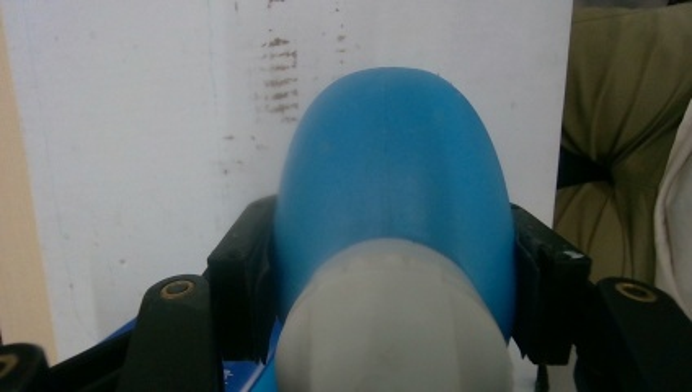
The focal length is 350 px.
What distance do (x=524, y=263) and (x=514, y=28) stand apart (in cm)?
26.9

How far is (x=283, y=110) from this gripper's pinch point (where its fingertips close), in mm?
226

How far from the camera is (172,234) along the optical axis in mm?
345

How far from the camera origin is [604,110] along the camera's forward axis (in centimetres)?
40.5

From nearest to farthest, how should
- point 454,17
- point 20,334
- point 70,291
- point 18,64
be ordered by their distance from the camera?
point 454,17 → point 18,64 → point 70,291 → point 20,334

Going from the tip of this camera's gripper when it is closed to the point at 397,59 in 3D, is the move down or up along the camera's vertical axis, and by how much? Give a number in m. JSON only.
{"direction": "up", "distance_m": 0.120}

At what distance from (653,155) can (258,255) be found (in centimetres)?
49.0

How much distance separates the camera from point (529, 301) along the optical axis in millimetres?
78

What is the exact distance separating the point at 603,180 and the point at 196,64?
20.13 inches

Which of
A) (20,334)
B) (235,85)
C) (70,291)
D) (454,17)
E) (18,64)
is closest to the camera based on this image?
(454,17)

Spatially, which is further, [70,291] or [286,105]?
[70,291]

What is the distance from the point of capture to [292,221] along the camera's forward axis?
0.083 m

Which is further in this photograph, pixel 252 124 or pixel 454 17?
pixel 252 124

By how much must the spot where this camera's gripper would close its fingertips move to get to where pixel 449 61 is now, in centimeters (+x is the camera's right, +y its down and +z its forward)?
(7.6, -11.8, 17.9)

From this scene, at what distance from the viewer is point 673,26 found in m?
0.365

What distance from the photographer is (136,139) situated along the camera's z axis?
1.093ft

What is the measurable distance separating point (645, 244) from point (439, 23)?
348mm

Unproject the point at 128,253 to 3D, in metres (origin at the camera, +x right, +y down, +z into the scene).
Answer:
(-0.219, 0.059, 0.354)

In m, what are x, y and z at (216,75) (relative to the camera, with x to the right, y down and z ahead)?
(-0.115, -0.107, 0.314)

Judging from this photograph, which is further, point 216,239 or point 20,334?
point 20,334

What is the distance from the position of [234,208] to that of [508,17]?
0.287 metres

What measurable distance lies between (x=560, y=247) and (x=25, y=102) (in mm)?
455

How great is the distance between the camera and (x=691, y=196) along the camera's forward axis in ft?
1.137

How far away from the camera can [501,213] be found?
8.5 cm

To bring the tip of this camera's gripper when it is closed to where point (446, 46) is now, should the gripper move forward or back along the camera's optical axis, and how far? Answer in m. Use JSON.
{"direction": "forward", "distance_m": 0.177}

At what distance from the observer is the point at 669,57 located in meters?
0.365

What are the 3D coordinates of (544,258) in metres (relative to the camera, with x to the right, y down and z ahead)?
(0.043, 0.014, 0.075)
